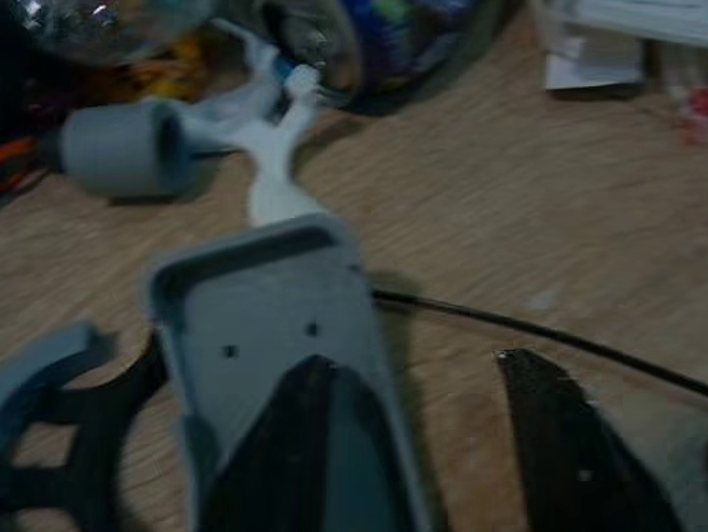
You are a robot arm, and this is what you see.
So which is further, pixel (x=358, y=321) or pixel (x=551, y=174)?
pixel (x=551, y=174)
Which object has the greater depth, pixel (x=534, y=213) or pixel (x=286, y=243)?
pixel (x=534, y=213)
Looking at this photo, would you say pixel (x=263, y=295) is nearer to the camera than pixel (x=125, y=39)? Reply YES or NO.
YES
